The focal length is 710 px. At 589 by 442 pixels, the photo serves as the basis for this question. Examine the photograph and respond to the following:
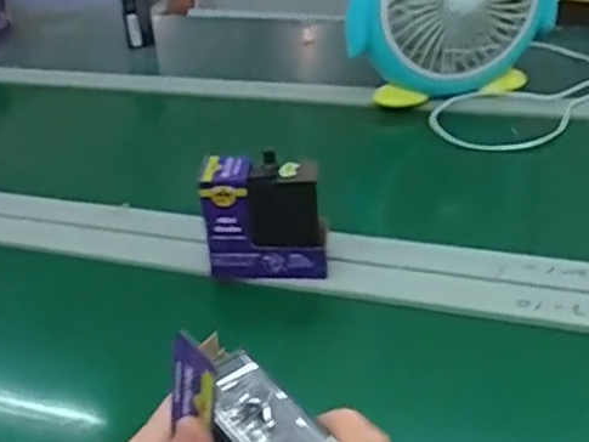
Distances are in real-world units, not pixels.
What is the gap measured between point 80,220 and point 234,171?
8.56 inches

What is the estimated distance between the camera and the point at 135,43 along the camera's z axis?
1.203 metres

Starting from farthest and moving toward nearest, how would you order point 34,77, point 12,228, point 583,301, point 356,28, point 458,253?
1. point 34,77
2. point 356,28
3. point 12,228
4. point 458,253
5. point 583,301

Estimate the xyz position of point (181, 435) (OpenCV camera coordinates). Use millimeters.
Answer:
(-54, 102, 336)

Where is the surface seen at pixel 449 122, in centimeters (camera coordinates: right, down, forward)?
(18.8, -12.0, 87.2)

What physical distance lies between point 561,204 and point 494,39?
0.254m

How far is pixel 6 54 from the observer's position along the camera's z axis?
51.63 inches

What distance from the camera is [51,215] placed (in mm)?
742

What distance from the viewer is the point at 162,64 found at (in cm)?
126.5

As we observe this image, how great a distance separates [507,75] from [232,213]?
0.519m

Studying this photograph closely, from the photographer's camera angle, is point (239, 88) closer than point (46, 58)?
Yes

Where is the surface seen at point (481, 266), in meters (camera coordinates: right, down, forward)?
(0.164, 0.040, 0.634)

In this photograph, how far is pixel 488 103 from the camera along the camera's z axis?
876 millimetres

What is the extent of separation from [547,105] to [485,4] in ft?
0.476

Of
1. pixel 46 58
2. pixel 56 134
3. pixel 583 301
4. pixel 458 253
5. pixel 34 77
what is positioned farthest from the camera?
pixel 56 134

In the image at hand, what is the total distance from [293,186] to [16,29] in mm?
1002

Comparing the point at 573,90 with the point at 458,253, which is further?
the point at 573,90

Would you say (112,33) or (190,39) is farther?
(112,33)

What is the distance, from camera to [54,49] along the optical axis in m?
1.415

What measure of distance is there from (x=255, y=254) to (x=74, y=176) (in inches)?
51.43

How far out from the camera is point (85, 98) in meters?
1.362

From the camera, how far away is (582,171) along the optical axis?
83.9 cm

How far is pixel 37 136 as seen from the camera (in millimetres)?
1555
